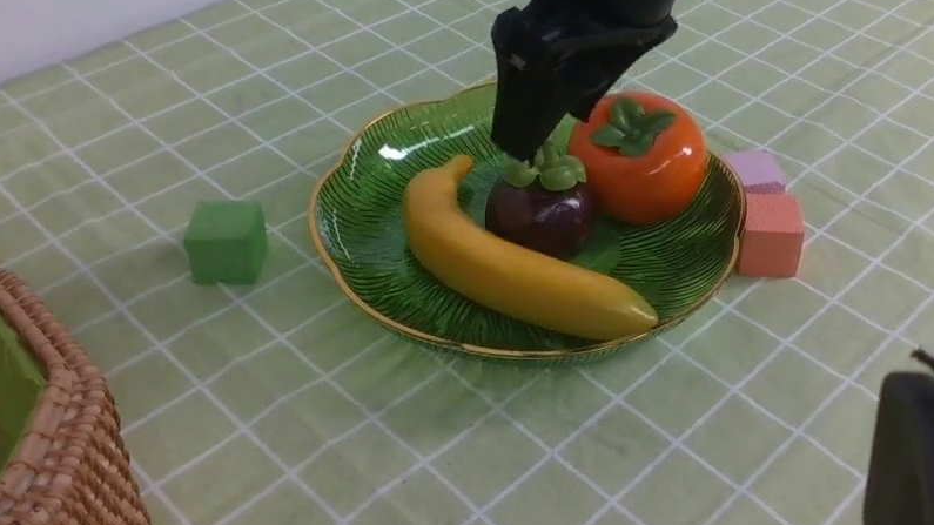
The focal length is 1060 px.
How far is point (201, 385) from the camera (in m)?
0.528
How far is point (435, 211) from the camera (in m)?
0.586
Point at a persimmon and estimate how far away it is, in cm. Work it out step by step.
Position in the image: (636, 145)
Endpoints: (590, 185), (696, 123)
Apparent size = √((696 − 590)² + (185 − 123)²) = 123 px
True size ≈ 7.1 cm
Distance = focal length × true size / apparent size = 1060 × 7.1 / 123 = 61.2 cm
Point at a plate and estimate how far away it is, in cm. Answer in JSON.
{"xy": [672, 260], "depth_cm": 59.9}
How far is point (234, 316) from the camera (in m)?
0.565
